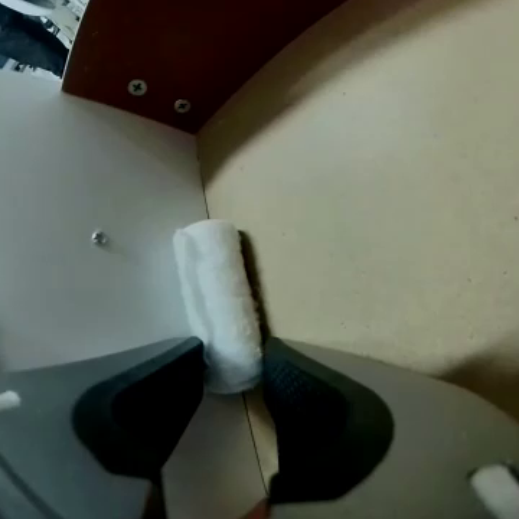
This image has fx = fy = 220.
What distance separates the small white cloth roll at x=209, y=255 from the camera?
approx. 10.5 centimetres
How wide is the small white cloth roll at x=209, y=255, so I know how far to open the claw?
approx. 3.3 centimetres
